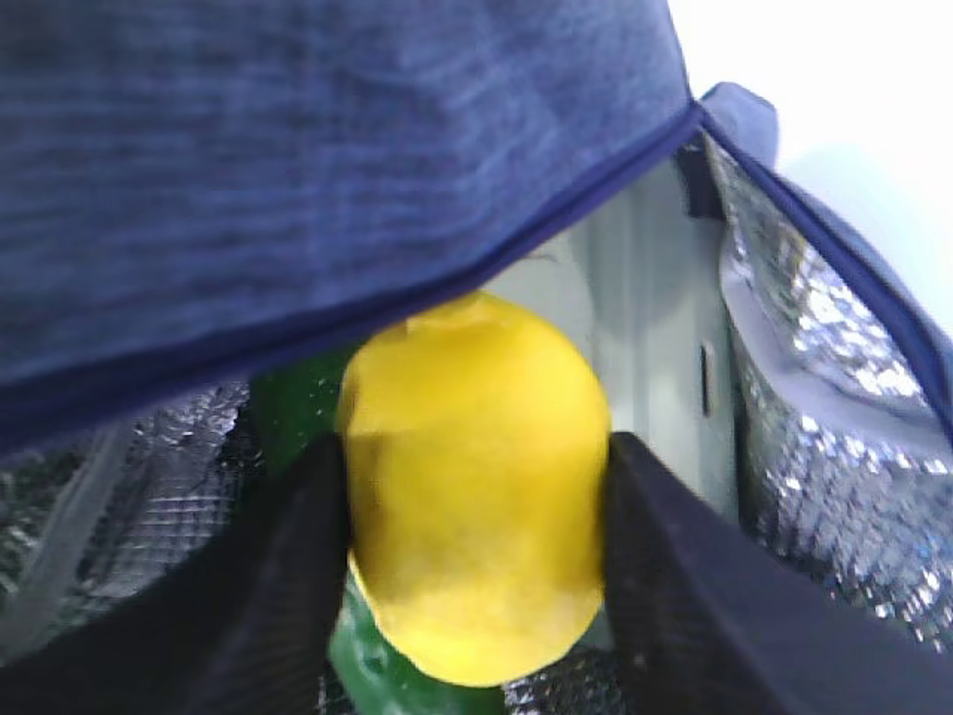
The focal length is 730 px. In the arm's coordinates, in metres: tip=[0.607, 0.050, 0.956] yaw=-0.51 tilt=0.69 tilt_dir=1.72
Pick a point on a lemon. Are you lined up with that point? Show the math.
Lemon: pixel (474, 484)
Going straight down, the gripper lands at: (473, 483)
Gap right in the picture ≈ 0.008 m
Gap up in the picture ≈ 0.002 m
Picture right, in the arm's axes = (cos(yaw), sin(yaw)) = (cos(-0.51), sin(-0.51)) = (0.873, -0.488)
Picture up, in the arm's axes = (-sin(yaw), cos(yaw)) = (0.488, 0.873)
Move = gap right * picture right + gap up * picture up = 0.008 * (0.873, -0.488) + 0.002 * (0.488, 0.873) = (0.008, -0.002) m
New position = tip + move = (0.607, 0.050) + (0.008, -0.002) = (0.615, 0.048) m
Distance to move = sqrt(0.008^2 + (-0.002)^2) = 0.008 m
Lined up (within 0.02 m)? 0.008 < 0.02, so yes
